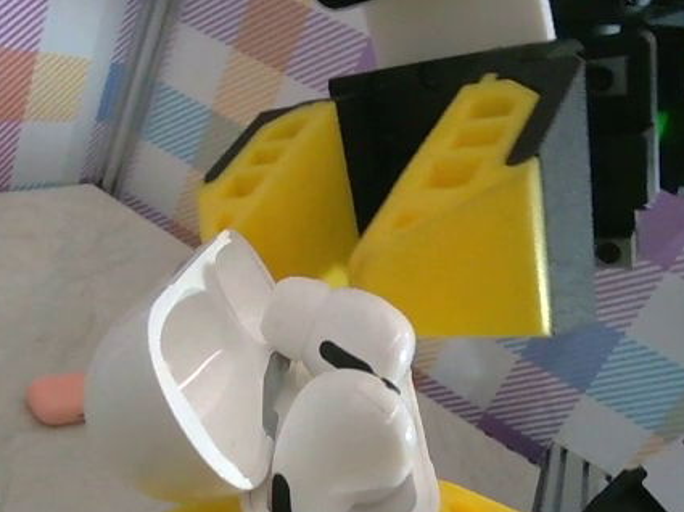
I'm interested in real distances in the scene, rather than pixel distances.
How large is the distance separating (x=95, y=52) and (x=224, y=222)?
811 mm

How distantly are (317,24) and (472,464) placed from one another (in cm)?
56.5

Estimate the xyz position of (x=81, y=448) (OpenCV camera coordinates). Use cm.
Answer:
(-19.3, 14.2, 45.6)

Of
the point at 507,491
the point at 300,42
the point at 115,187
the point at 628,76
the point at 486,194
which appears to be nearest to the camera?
the point at 486,194

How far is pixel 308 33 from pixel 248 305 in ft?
2.611

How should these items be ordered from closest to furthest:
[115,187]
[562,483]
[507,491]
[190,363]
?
[190,363], [507,491], [562,483], [115,187]

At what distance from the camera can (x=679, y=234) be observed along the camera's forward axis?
700 millimetres

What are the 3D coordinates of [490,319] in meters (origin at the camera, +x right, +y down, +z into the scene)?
(0.026, 0.011, 0.111)

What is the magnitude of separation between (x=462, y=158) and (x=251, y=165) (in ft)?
0.188

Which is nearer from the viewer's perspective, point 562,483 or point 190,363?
point 190,363

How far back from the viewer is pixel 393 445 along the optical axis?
6.1cm

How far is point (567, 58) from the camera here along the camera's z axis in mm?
134

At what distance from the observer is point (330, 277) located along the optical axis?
15.9 cm

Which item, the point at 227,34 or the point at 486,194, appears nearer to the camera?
the point at 486,194

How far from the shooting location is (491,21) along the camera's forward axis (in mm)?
161

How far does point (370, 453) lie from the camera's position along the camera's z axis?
0.201 ft

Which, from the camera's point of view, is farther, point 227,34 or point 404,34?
point 227,34

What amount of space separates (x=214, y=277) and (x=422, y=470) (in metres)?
0.036

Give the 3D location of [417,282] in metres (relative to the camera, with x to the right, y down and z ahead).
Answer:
(0.013, 0.005, 0.107)

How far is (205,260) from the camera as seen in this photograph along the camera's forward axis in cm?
8.1

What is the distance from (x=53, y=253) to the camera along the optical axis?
68.7 centimetres

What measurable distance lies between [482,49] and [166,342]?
0.132 m

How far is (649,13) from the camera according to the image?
213 millimetres
